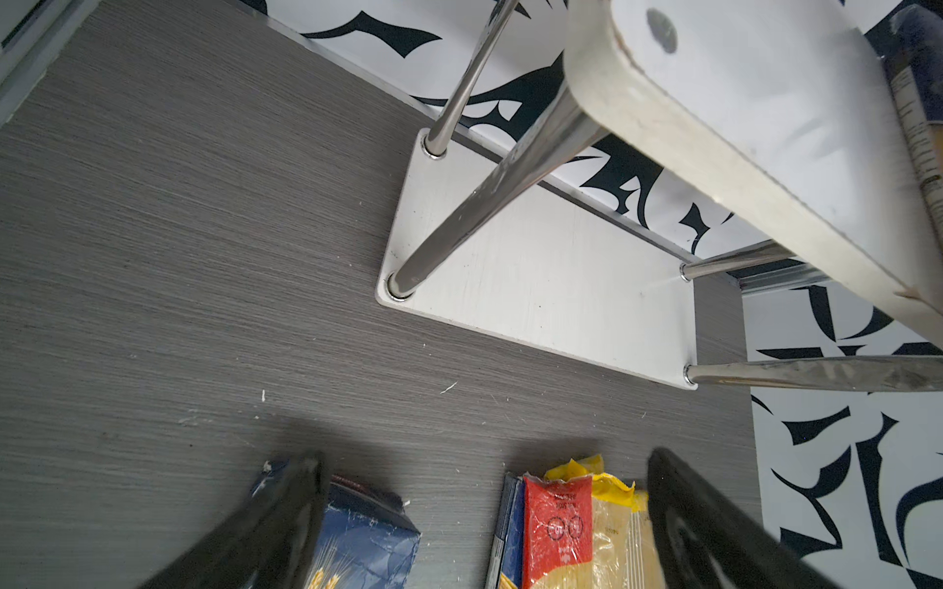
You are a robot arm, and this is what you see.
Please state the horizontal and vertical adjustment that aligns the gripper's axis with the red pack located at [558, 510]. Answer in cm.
8.5cm right, 28.4cm down
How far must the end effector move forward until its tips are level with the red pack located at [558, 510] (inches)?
6.1in
